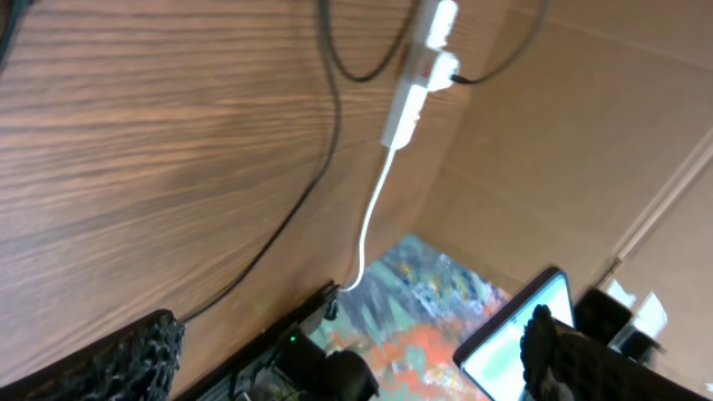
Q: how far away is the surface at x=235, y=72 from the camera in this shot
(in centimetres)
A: 27.2
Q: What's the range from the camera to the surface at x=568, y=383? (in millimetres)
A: 80
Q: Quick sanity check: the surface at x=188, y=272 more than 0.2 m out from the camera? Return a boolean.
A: true
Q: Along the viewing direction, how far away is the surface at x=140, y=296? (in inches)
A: 12.0
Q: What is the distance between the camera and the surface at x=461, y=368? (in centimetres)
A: 18.8
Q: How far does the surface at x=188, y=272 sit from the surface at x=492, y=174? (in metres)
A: 0.727
